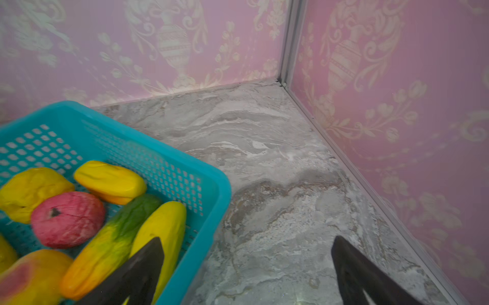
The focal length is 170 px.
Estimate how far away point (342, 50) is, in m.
0.37
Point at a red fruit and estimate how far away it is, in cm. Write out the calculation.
Location: (67, 219)
Edge pixels: (60, 194), (77, 245)
Size in pixels = √((77 - 60)² + (245 - 194)²) = 54 px
True size ≈ 7.0 cm
Distance from the camera = focal length × true size / size in pixels = 170 × 7.0 / 54 = 22.0 cm
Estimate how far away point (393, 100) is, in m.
0.29
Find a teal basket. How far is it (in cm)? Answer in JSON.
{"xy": [63, 136], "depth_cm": 31.3}
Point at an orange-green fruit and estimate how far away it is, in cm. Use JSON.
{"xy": [51, 265], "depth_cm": 19.7}
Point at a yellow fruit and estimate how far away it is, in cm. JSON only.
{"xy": [112, 182], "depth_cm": 27.0}
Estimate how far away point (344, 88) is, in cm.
38.3
